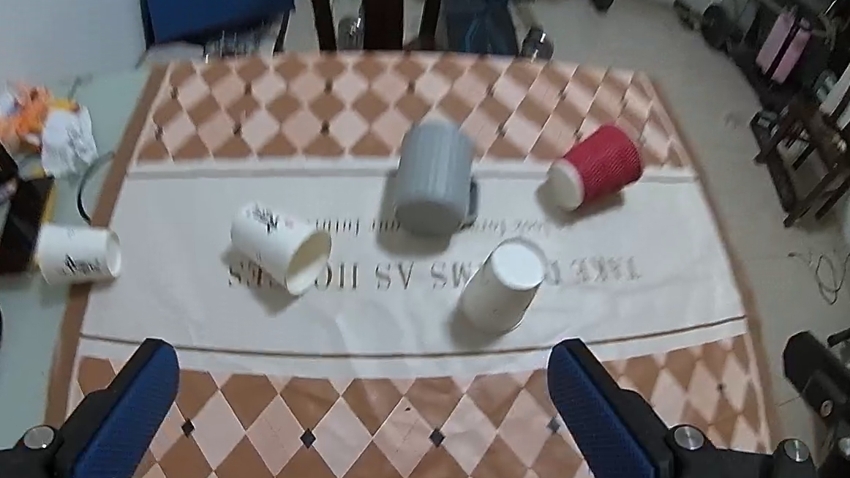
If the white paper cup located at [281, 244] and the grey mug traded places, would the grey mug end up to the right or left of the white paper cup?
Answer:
left
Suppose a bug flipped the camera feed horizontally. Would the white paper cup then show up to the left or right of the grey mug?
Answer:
right
